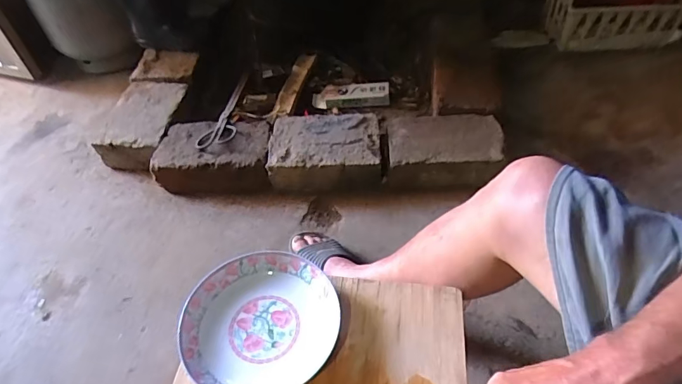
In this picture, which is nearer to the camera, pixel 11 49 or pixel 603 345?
pixel 603 345

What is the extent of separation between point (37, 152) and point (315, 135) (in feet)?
2.721

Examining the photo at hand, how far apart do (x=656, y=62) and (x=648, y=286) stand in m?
1.448

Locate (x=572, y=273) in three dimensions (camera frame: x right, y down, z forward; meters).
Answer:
(0.214, 0.075, 0.402)

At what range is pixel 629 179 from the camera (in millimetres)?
1035

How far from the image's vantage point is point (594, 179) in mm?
441

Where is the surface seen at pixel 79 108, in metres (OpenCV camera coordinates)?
(-0.851, -0.273, 1.417)

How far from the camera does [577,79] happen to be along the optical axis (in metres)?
1.425

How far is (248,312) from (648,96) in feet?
4.916

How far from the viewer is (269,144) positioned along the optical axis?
3.546ft

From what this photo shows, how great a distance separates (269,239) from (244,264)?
45.1cm

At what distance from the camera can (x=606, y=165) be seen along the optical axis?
1066 millimetres

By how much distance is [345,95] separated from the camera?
1.326m

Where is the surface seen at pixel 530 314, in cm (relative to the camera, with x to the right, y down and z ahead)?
(35.7, 23.1, 82.0)

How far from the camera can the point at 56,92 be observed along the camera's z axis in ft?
4.775

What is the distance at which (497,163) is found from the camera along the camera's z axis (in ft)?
3.292

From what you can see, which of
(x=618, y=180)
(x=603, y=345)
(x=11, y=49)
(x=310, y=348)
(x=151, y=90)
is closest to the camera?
(x=603, y=345)

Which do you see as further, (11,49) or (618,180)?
(11,49)

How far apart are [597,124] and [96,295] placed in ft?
4.319

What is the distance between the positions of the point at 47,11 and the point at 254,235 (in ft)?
3.559

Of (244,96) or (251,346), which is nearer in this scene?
(251,346)

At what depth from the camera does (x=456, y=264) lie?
55.9 cm

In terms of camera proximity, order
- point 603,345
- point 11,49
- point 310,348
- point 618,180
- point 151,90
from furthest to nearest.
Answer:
point 11,49, point 151,90, point 618,180, point 310,348, point 603,345
